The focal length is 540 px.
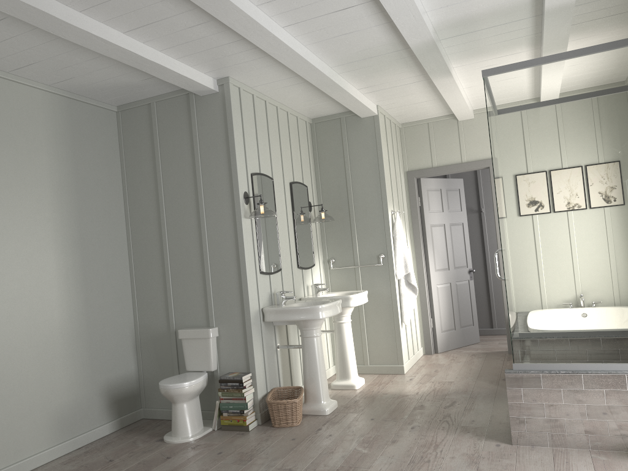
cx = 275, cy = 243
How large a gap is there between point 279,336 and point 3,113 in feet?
9.06

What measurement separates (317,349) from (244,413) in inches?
31.3

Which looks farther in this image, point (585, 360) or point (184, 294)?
point (184, 294)

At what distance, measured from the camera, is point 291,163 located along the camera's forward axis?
534 cm

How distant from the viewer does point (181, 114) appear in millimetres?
4563

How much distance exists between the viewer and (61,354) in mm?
4046

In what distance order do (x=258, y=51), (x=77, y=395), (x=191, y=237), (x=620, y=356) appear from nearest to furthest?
(x=620, y=356) < (x=258, y=51) < (x=77, y=395) < (x=191, y=237)

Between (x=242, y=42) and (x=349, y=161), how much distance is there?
2.36 metres

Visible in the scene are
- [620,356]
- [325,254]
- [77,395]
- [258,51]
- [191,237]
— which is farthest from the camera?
[325,254]

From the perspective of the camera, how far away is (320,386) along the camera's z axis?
443cm

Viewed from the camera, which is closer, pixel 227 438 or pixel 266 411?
pixel 227 438

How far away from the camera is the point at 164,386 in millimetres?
4035

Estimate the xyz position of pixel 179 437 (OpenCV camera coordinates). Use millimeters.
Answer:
(-728, 1455, 4074)

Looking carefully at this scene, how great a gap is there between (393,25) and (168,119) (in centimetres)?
201

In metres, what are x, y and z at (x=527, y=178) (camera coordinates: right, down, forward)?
(1.56, -0.41, 3.35)

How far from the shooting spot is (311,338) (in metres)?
4.46

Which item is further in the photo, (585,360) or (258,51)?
(258,51)

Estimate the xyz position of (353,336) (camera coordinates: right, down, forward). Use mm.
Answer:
(824, 990, 5772)

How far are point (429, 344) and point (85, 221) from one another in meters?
4.15

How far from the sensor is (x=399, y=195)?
20.1 feet

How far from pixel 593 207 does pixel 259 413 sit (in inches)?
108

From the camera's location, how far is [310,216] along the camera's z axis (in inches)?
221

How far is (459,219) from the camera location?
684 centimetres
